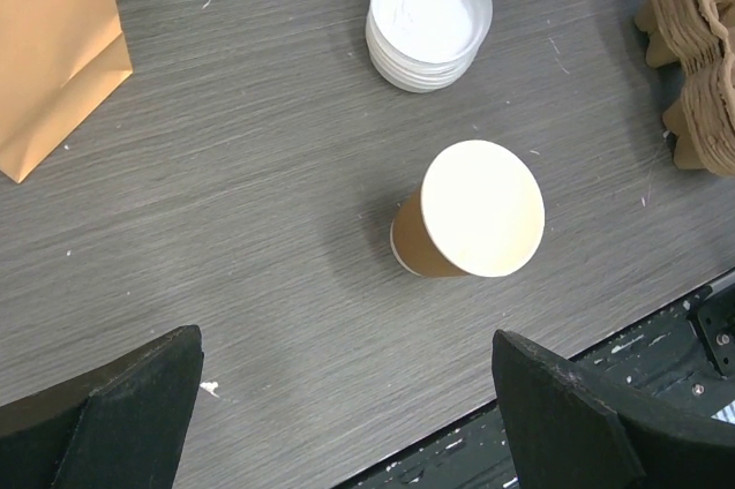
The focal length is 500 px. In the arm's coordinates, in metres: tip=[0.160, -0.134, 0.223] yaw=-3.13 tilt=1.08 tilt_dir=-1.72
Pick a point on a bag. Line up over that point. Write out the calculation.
Bag: pixel (6, 66)
Spot straight below the gripper: (263, 359)
Error right in the image ≈ -0.141 m
Error up in the image ≈ 0.138 m
Image right, in the arm's axes = (cos(yaw), sin(yaw)) = (cos(-3.13), sin(-3.13)) = (-1.000, -0.012)
Image up, in the arm's axes = (-sin(yaw), cos(yaw)) = (0.012, -1.000)
Move = error right × image right + error up × image up = -0.141 × (-1.000, -0.012) + 0.138 × (0.012, -1.000) = (0.143, -0.136) m
New position = tip + move = (0.160, -0.134) + (0.143, -0.136) = (0.303, -0.270) m
Distance to move = √(0.143² + (-0.136)²) = 0.197 m
Lined up before moving (within 0.02 m)? 0.197 ≥ 0.02, so no
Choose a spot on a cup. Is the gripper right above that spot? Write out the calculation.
Cup: pixel (467, 225)
Spot straight below the gripper: (263, 359)
Error right in the image ≈ 0.111 m
Error up in the image ≈ 0.080 m
Image right, in the arm's axes = (cos(yaw), sin(yaw)) = (cos(-3.13), sin(-3.13)) = (-1.000, -0.012)
Image up, in the arm's axes = (-sin(yaw), cos(yaw)) = (0.012, -1.000)
Move = error right × image right + error up × image up = 0.111 × (-1.000, -0.012) + 0.080 × (0.012, -1.000) = (-0.110, -0.081) m
New position = tip + move = (0.160, -0.134) + (-0.110, -0.081) = (0.050, -0.215) m
Distance to move = √((-0.110)² + (-0.081)²) = 0.137 m
Lined up (within 0.02 m)? 0.137 ≥ 0.02, so no
